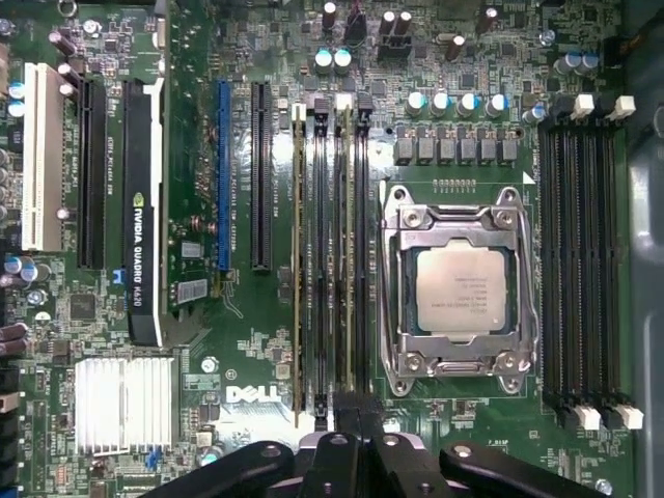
The finned heatsink seen at (121, 390) sits 18.8 cm from the camera.
The depth of the CPU socket seen at (463, 285) is 19.7 cm.
The image puts the black expansion card seen at (143, 206) at a depth of 13.2 cm.
The real-world distance between the CPU socket seen at (463, 285) and the black expansion card seen at (143, 206) is approximately 14.3 cm.
From the viewpoint of this photo, the point at (171, 378) is 19.1 cm away.
Along the camera's viewing axis, the point at (111, 36) is 20.2 cm out.
The distance of the finned heatsink seen at (121, 390) from the point at (171, 378) is about 2.3 cm.
The straight-line distance between the point at (219, 346) and the point at (111, 36) is 16.2 cm.
